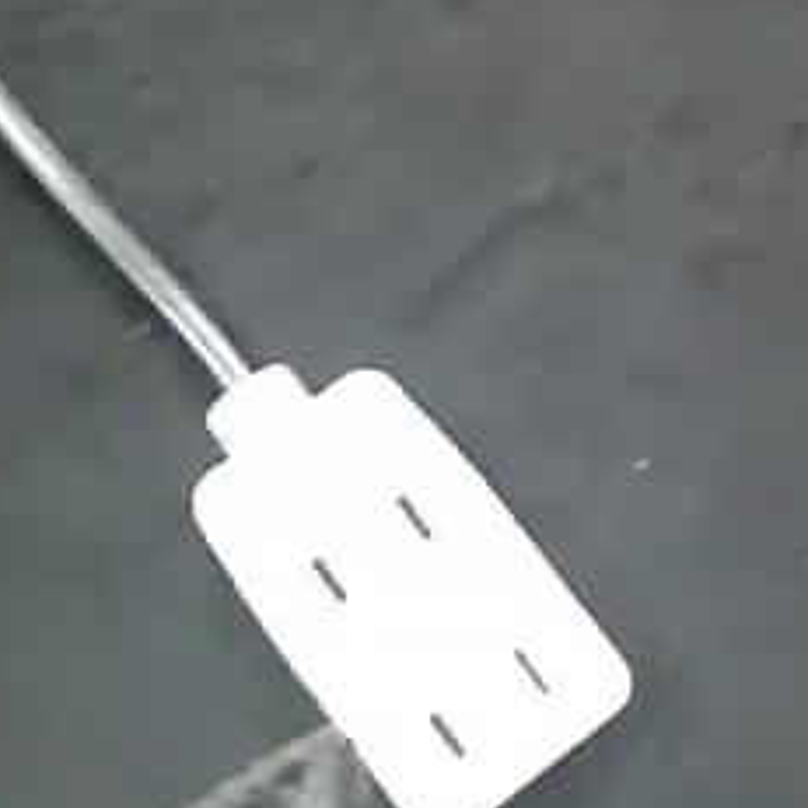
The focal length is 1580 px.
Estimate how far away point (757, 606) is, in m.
0.20
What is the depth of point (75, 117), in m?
0.19
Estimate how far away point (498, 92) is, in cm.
20.0
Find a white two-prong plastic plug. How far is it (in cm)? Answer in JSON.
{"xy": [400, 589], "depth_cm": 18.6}
